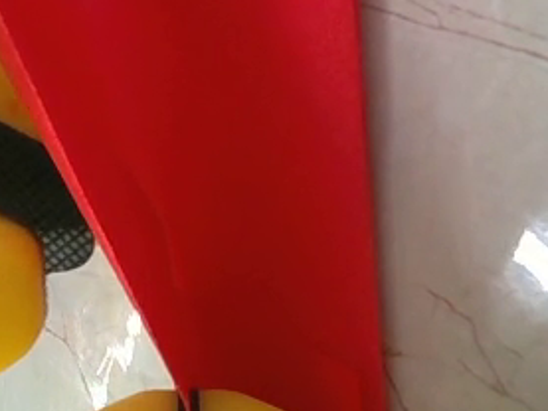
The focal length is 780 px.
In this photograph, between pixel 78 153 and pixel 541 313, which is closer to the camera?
pixel 541 313

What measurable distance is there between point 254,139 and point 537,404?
39 mm

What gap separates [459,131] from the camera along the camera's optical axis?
0.240 feet

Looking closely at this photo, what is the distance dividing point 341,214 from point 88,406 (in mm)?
81

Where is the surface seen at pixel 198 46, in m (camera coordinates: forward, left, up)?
(0.091, 0.009, 0.019)

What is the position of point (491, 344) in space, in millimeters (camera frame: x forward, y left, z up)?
(74, -19, -12)

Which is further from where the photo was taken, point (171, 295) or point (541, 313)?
point (171, 295)

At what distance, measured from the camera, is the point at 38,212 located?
102 mm

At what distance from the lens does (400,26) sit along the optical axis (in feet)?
0.251

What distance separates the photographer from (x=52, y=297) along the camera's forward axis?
0.151 metres

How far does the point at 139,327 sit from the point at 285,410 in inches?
1.55

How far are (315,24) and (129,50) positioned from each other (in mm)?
27

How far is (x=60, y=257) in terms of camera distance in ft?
0.344

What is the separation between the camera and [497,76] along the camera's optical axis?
69 millimetres

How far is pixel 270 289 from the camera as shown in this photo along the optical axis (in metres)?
0.091

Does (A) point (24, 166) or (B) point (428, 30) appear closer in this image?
(B) point (428, 30)

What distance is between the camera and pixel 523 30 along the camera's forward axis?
6.7 centimetres

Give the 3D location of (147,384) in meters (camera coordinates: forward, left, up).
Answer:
(0.124, 0.020, -0.028)

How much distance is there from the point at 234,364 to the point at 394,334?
2.2 cm

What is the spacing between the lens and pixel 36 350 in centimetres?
16.1
